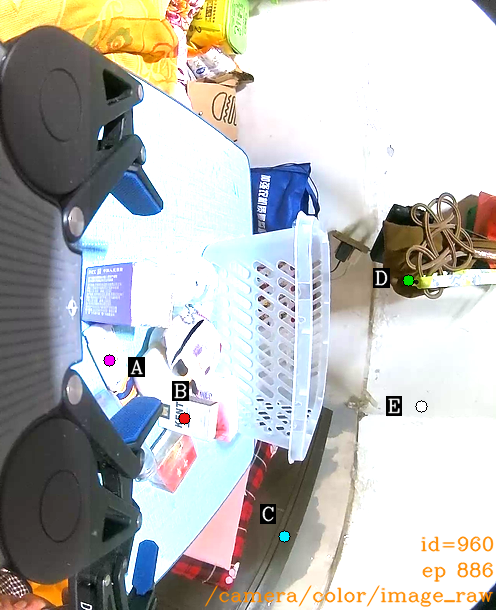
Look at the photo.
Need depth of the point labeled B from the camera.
25.0 centimetres
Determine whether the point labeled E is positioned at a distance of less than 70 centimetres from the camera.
Nope
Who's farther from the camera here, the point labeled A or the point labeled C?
The point labeled C
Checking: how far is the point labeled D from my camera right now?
68.8 centimetres
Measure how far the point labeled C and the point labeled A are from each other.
103.5 centimetres
